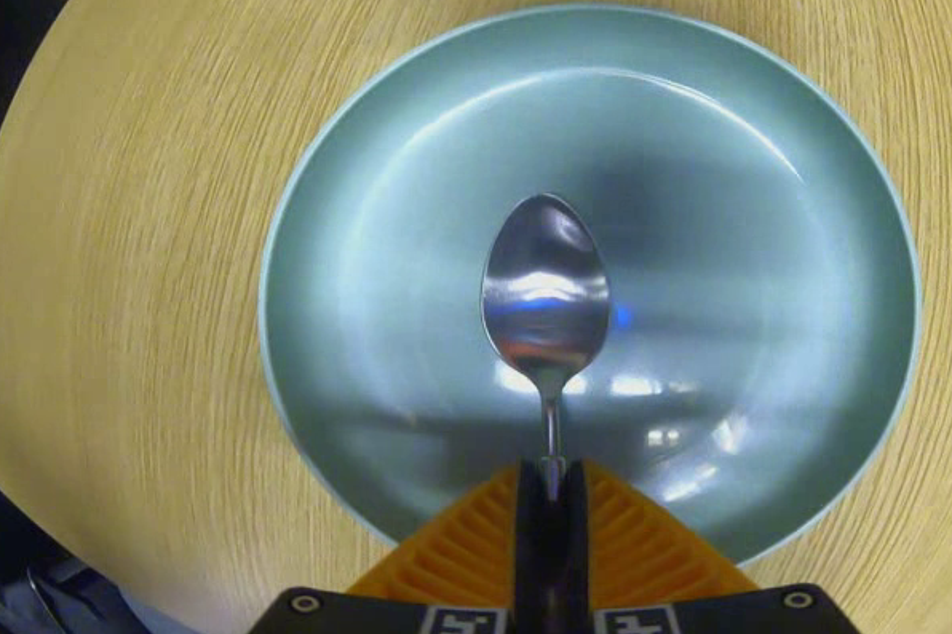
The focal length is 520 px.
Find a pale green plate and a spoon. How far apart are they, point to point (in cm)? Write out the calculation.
Pale green plate: at (765, 192), depth ≈ 17.4 cm
Spoon: at (547, 294), depth ≈ 16.2 cm
Gap across the image ≈ 8.7 cm
Depth gap = 17.4 - 16.2 = 1.2 cm
Straight-line distance = √(gap across the image² + depth gap²) = √(8.7² + 1.2²) = 8.8 cm
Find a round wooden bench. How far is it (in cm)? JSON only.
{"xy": [192, 192], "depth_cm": 20.4}
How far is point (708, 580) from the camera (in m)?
0.079
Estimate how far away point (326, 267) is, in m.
0.172
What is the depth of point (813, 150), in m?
0.166
